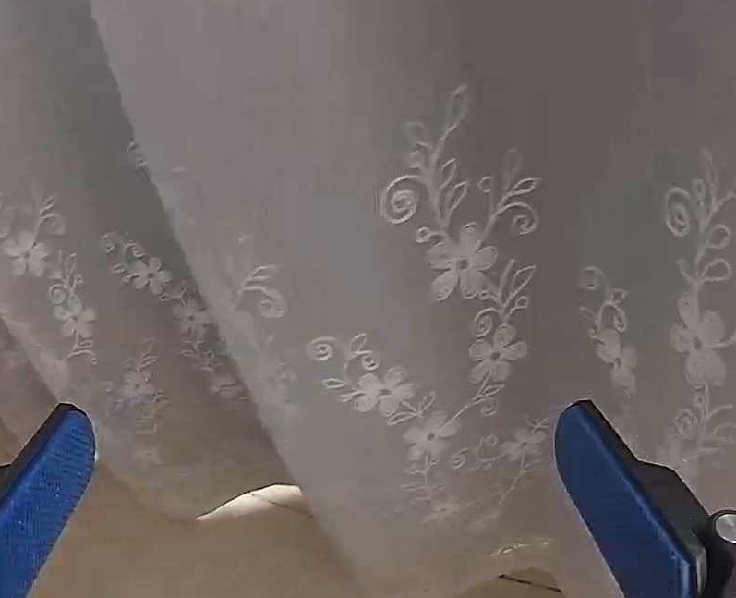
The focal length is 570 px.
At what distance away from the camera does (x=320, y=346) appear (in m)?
0.273

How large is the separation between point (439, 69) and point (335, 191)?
6.5 cm

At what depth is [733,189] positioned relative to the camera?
0.155 meters

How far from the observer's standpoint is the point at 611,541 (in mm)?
86

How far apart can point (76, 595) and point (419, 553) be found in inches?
18.80

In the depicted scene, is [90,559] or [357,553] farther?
[90,559]

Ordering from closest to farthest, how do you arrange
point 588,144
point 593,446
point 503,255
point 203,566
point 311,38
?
point 593,446 < point 311,38 < point 588,144 < point 503,255 < point 203,566

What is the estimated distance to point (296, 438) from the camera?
337 mm

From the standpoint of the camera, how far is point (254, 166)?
0.721ft

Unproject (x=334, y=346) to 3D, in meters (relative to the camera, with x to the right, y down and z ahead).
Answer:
(-0.016, 0.023, 0.274)

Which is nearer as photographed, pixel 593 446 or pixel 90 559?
pixel 593 446

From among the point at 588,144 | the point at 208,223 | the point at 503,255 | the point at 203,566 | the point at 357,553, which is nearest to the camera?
the point at 588,144

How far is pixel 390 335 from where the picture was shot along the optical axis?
27.8cm

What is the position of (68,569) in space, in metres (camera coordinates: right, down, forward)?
(-0.385, 0.368, 0.617)

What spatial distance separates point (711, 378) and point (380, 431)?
7.14 inches

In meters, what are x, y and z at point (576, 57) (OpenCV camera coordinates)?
(0.082, -0.091, 0.195)

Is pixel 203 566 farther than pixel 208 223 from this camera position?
Yes

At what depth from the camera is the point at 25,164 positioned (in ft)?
1.146

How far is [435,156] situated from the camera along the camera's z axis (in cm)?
23.3

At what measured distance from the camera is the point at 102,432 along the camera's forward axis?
1.667ft

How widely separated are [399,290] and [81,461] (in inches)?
7.19

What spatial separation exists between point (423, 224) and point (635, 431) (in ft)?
0.527
